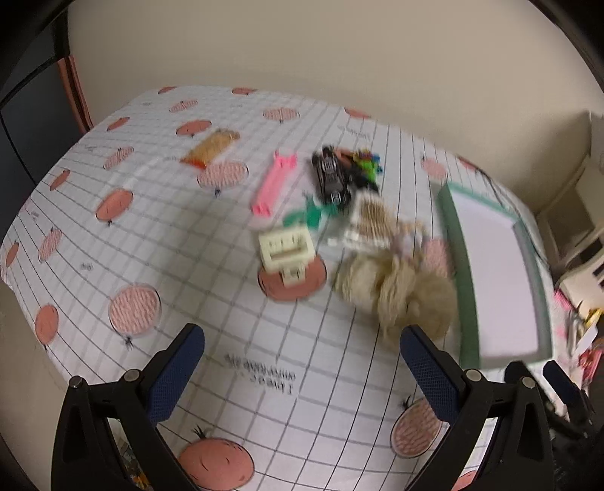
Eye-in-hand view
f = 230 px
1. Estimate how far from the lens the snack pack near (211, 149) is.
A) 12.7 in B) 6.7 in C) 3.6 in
A
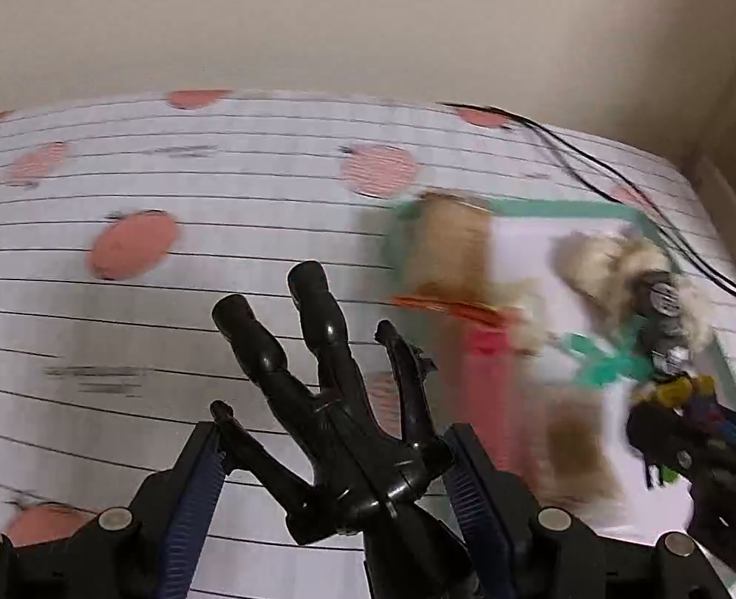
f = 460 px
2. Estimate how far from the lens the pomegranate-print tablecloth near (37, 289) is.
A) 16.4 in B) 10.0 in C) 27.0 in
B
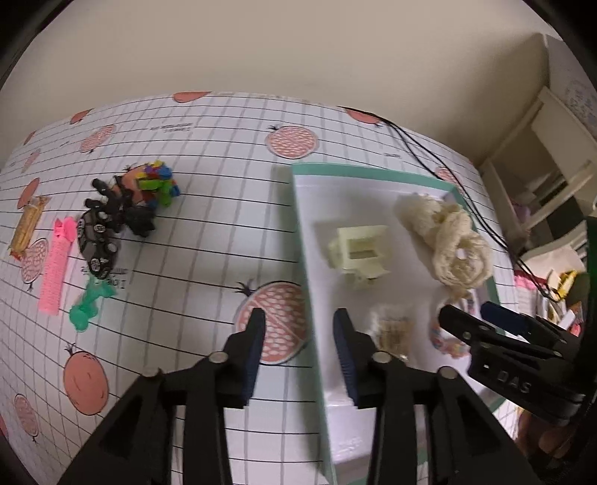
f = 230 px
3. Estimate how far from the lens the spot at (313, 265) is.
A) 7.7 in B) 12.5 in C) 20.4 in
A
